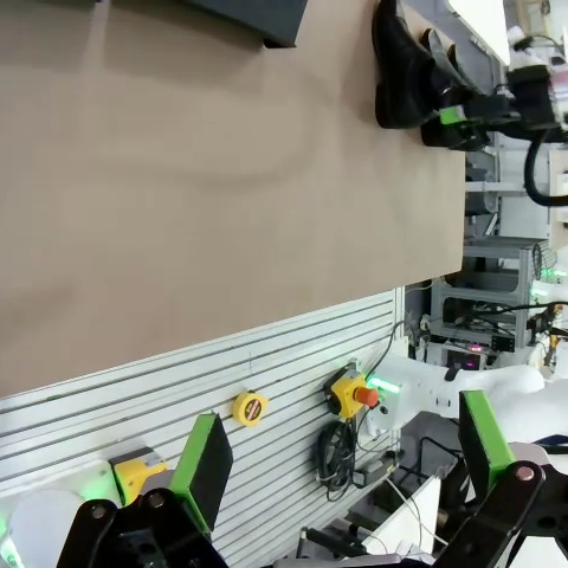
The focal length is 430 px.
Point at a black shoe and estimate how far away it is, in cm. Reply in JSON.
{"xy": [404, 105], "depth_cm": 66.7}
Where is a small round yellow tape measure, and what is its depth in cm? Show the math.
Pixel: (249, 405)
Opposite edges: (242, 423), (254, 393)
Size in pixels = √((254 - 242)² + (423 - 393)²) = 32 px
True size ≈ 5.6 cm
Distance = focal length · true size / size in pixels = 430 · 5.6 / 32 = 75.2 cm
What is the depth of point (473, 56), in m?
3.455
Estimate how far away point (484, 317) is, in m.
2.912
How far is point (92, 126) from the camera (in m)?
0.348
